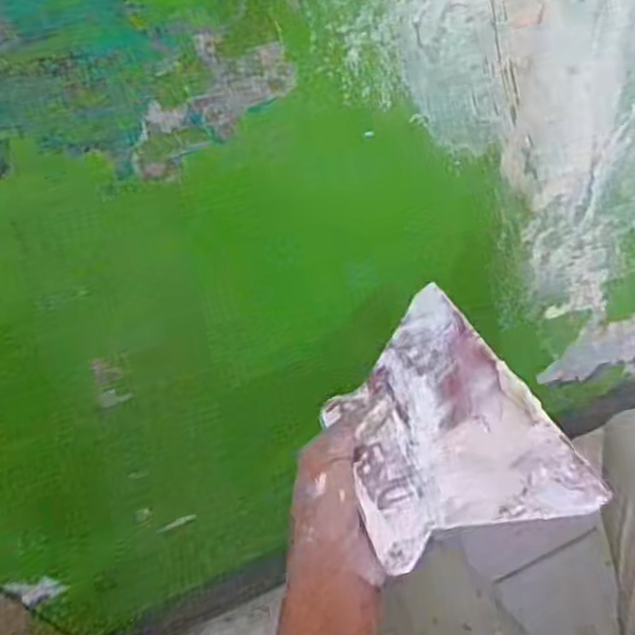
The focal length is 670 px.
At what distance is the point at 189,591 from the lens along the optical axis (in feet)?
3.150

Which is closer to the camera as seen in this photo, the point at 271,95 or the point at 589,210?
the point at 271,95

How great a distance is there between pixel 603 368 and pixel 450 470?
1.824 ft

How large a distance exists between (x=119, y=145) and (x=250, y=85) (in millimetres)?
96

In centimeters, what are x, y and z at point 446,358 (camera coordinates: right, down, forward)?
(9.6, 2.7, 49.4)

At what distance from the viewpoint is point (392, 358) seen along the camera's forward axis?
520 mm

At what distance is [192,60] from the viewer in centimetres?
42.0

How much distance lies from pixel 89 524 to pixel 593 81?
2.418ft

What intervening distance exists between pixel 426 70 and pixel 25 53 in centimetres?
26.7

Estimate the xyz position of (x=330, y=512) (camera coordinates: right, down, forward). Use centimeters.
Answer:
(1.1, 11.5, 44.3)

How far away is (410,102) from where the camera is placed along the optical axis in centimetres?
49.5

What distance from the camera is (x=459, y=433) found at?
0.450 meters

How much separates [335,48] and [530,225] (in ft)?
0.991

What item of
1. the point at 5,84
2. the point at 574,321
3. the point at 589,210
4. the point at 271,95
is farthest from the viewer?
the point at 574,321

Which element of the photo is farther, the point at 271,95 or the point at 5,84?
the point at 271,95

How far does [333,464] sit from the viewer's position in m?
0.454

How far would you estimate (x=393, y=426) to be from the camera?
482 millimetres

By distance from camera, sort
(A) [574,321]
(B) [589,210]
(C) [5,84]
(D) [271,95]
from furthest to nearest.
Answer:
(A) [574,321], (B) [589,210], (D) [271,95], (C) [5,84]

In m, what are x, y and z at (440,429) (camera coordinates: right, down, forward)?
(0.084, 0.071, 0.461)

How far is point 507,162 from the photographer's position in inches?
22.45

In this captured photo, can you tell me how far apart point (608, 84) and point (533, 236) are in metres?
0.171

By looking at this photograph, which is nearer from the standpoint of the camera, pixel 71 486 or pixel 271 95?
pixel 271 95

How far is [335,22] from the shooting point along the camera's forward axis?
427 mm
